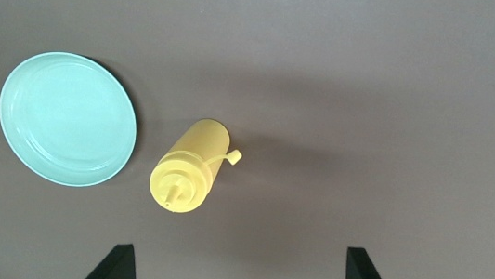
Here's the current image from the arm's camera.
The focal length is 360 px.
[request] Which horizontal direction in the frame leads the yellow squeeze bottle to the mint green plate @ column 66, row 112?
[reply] left
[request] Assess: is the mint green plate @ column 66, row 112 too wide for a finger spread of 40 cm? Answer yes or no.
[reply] No
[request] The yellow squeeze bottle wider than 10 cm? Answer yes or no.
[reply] No
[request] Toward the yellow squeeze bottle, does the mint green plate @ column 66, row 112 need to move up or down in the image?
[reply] down
